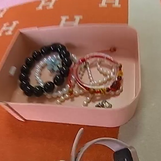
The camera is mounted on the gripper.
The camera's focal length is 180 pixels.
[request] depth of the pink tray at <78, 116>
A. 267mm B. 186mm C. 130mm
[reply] B
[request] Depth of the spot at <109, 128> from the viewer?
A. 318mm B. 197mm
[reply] B
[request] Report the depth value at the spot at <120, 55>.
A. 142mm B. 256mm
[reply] B
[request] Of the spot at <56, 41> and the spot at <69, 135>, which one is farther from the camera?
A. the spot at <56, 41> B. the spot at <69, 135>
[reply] A
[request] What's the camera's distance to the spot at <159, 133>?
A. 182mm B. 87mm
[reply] A
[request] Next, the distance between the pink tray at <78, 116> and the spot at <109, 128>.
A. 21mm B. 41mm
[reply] B
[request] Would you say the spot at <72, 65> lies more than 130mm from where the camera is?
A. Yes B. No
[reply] A
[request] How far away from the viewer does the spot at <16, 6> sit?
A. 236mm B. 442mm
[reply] B
